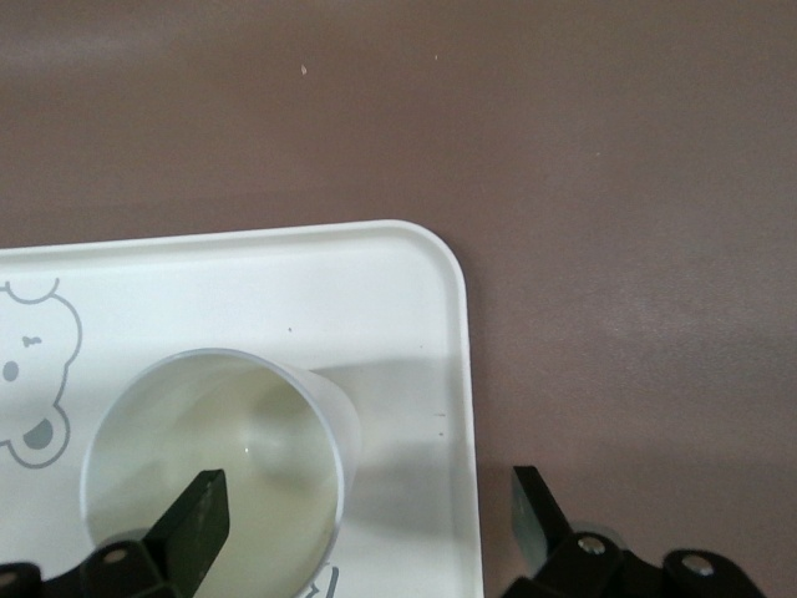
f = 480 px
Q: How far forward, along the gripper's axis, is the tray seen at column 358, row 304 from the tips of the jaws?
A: roughly 0.060 m
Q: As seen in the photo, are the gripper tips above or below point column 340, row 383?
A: below
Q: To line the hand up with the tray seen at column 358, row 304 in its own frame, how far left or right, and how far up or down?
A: 0.008 m left, 0.052 m up
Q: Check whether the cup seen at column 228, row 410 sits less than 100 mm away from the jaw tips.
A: yes
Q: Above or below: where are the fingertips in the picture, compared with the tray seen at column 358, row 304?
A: below
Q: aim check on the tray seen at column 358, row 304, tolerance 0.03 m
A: no
